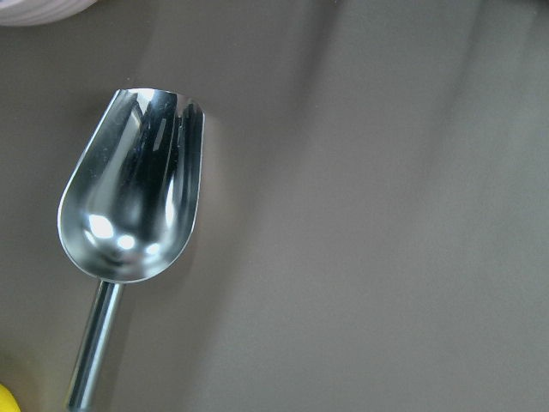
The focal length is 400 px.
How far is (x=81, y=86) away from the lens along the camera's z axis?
12.42 inches

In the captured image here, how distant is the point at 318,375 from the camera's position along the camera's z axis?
319 mm

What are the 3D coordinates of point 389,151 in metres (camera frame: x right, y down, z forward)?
(0.088, -0.041, 0.305)

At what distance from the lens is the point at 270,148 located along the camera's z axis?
310 millimetres

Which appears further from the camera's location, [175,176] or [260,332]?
[260,332]

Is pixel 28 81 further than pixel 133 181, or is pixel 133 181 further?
pixel 28 81

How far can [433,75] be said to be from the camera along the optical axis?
299 millimetres

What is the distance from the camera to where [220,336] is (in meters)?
0.32

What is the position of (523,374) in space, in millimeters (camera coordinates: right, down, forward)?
(195, 133, 309)

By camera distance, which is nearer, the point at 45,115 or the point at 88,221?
the point at 88,221

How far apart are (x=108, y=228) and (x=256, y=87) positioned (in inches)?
6.06

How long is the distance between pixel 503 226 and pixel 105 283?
0.975 feet

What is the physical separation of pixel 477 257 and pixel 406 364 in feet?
0.33

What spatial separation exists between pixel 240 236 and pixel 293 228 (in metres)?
0.04

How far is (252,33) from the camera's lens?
305 mm

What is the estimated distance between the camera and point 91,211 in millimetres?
287

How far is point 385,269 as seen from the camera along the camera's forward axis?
1.019 feet

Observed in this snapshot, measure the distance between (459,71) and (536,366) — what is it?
0.24 metres

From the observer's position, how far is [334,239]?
0.31m

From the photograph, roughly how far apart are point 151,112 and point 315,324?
0.21 metres

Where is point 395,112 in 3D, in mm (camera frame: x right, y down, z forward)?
(91, -71, 302)
